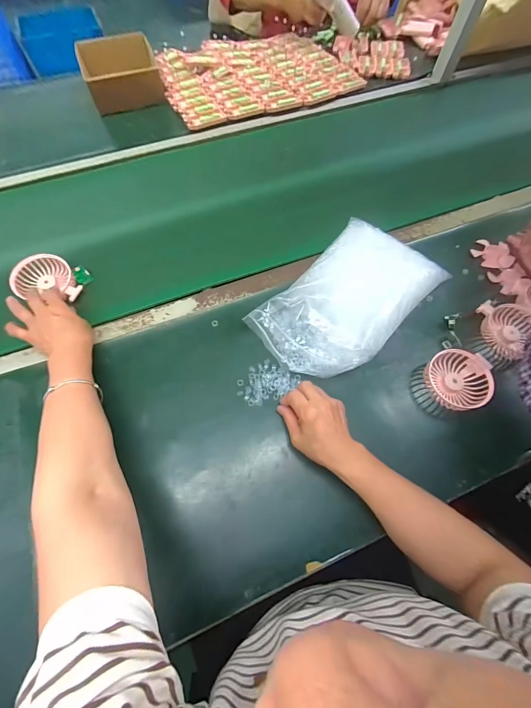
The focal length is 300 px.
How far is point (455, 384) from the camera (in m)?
0.426
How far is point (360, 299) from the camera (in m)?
0.442
